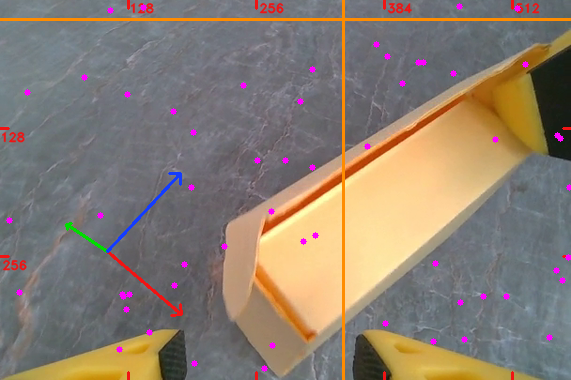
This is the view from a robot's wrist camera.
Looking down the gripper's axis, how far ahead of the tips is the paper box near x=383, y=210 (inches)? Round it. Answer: 2 inches
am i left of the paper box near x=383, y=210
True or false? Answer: true
